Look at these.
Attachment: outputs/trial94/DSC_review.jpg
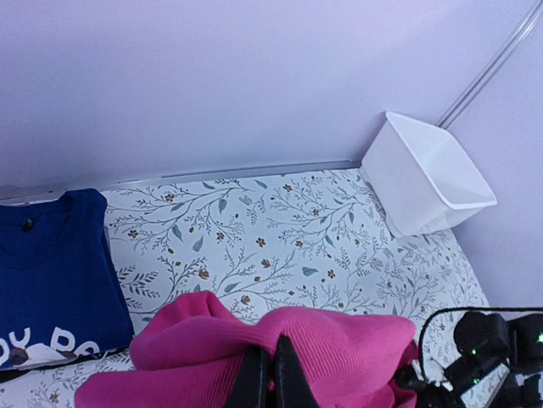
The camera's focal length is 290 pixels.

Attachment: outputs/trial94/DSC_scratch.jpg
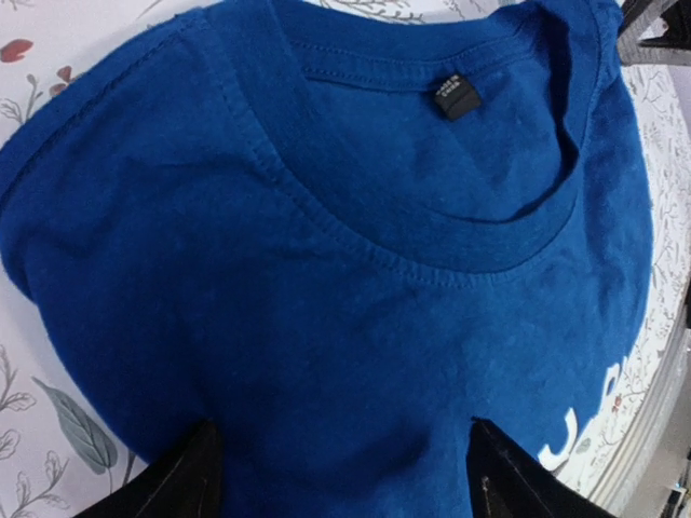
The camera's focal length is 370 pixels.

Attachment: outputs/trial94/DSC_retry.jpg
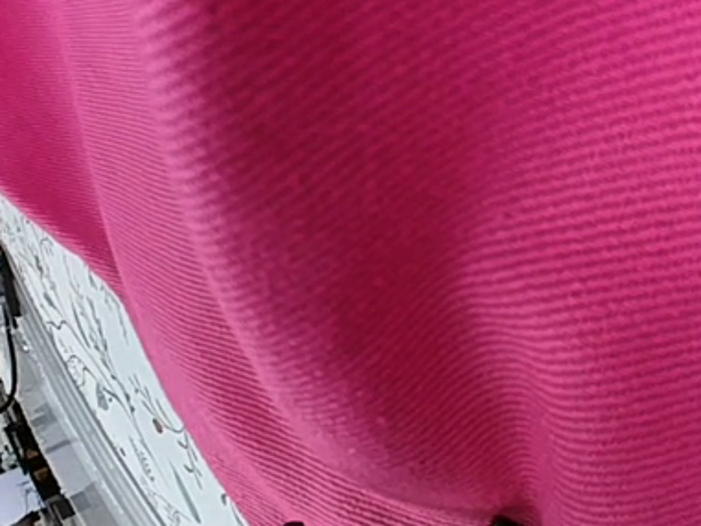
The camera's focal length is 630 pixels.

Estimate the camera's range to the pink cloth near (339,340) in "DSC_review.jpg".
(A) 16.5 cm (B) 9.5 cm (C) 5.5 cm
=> B
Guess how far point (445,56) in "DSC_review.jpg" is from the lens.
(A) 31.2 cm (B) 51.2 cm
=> B
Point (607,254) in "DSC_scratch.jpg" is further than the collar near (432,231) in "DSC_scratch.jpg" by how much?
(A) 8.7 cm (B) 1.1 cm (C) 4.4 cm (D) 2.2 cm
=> C
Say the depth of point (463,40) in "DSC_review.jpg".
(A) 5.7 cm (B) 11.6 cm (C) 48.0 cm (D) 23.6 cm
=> C
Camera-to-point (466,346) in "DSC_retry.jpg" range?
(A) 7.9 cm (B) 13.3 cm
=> A
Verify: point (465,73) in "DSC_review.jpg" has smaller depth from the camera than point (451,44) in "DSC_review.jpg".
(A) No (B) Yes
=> A
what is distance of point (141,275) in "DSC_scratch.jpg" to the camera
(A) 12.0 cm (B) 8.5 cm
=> B
